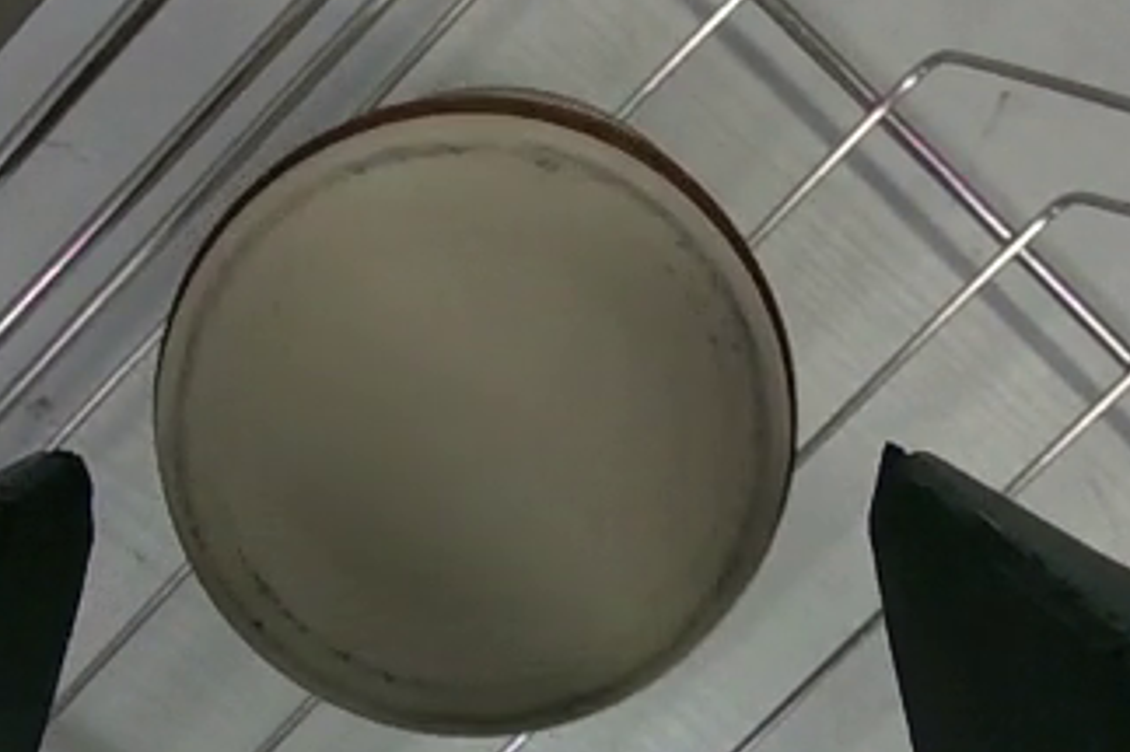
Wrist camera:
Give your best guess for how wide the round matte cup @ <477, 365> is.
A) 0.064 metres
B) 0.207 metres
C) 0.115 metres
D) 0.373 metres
A) 0.064 metres
